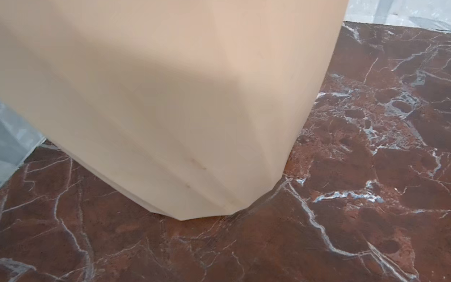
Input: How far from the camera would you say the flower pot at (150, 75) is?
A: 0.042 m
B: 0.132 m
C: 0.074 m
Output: C
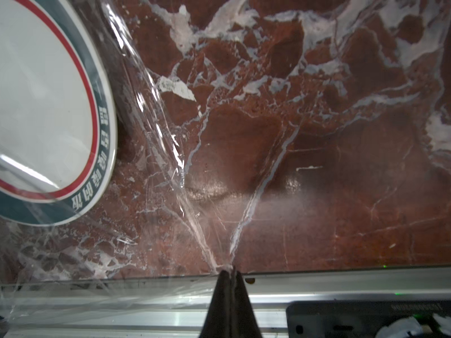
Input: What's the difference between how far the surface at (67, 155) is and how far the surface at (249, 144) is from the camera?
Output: 0.022 m
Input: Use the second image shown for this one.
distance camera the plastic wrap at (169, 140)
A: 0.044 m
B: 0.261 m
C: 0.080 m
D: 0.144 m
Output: D
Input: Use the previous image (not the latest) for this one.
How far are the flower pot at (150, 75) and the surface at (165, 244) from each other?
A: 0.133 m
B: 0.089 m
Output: A
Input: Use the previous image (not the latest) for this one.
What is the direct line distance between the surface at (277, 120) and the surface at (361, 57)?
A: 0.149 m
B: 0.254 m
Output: B
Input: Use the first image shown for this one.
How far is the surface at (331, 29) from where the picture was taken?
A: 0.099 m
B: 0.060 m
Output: A
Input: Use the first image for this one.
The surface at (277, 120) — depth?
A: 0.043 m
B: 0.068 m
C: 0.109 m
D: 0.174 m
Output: C
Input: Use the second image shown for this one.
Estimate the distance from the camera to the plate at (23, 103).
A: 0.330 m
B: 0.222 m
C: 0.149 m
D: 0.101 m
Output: C
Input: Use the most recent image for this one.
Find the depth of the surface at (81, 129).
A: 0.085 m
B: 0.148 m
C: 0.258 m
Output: B
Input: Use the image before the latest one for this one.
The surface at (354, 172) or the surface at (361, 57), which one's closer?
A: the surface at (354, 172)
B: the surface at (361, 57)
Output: A
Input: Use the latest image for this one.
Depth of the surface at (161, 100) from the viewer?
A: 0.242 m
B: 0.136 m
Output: B
